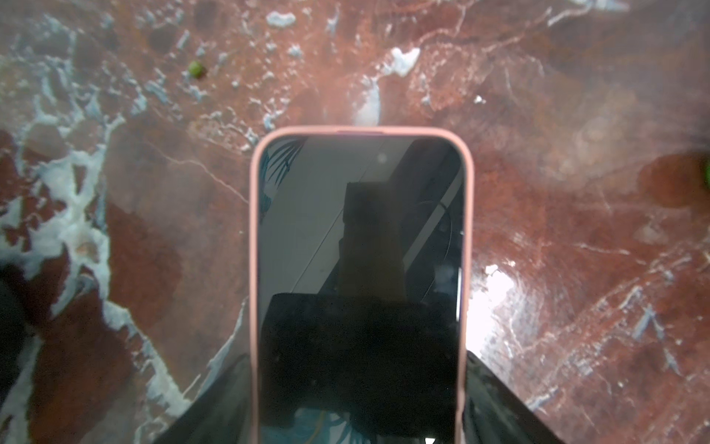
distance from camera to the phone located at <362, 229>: 8.9 cm
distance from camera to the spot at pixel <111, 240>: 9.7 cm
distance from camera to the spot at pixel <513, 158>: 9.0 cm
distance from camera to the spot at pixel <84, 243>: 9.7 cm
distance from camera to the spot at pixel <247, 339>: 9.8 cm
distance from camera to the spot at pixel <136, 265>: 9.7 cm
